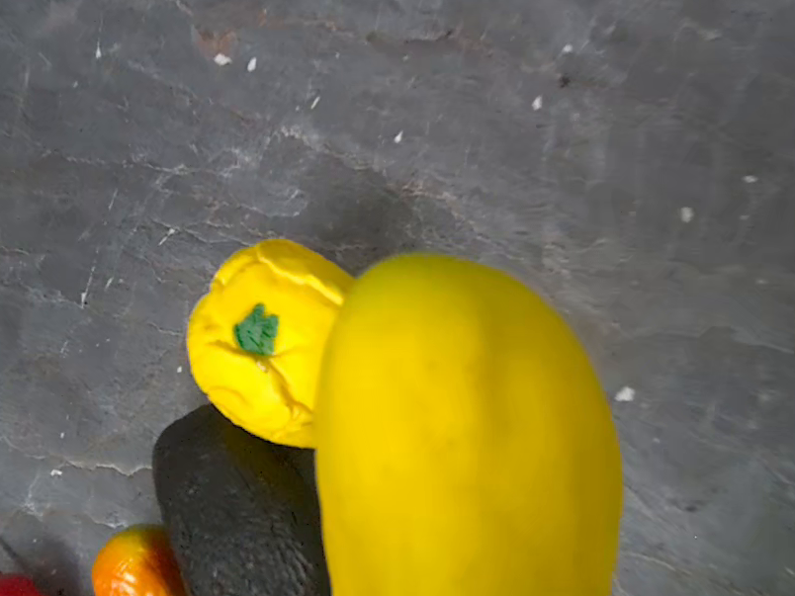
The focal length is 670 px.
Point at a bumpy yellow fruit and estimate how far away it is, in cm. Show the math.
Pixel: (262, 318)
Edges: (240, 426), (284, 240)
Span in the image = sqrt((284 - 240)^2 + (426 - 240)^2) = 191 px
True span: about 5.8 cm
Distance = focal length * true span / span in the image = 670 * 5.8 / 191 = 20.3 cm
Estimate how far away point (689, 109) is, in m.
0.26
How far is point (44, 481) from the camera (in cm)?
27.5
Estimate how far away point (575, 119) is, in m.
0.27
